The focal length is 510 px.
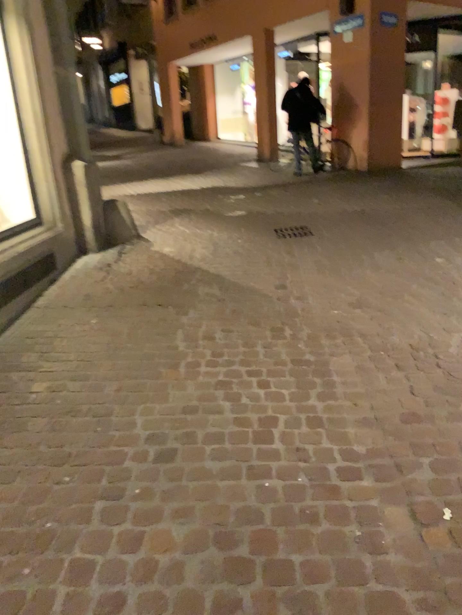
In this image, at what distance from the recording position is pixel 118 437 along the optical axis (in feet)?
7.02

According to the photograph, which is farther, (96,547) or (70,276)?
(70,276)

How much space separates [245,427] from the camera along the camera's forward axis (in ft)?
7.12

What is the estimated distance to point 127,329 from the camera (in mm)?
3174

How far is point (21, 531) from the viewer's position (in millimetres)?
1698

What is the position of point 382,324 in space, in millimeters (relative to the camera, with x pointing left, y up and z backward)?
(-905, -140, -3031)

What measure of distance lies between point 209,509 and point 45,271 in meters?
2.76

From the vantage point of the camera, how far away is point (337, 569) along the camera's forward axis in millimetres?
1508

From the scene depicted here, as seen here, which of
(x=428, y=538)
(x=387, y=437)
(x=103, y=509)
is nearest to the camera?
(x=428, y=538)

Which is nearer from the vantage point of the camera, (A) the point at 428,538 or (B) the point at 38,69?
(A) the point at 428,538

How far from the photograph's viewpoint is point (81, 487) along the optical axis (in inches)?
73.7

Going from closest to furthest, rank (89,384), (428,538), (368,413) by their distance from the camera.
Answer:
(428,538) < (368,413) < (89,384)

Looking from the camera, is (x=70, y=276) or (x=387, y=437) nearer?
(x=387, y=437)

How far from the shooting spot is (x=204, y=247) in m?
4.80

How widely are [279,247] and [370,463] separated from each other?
2965mm

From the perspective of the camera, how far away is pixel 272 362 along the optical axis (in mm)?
2682

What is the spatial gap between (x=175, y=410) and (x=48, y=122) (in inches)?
121

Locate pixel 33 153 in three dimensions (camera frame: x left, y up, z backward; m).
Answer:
(1.62, 1.22, -4.22)

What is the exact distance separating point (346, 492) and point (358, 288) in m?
2.02

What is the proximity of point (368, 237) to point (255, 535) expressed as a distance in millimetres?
3619

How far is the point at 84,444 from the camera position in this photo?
210cm

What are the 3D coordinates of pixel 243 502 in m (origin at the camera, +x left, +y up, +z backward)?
(-0.05, -0.70, -1.78)

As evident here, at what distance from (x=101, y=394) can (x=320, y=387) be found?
3.45 feet
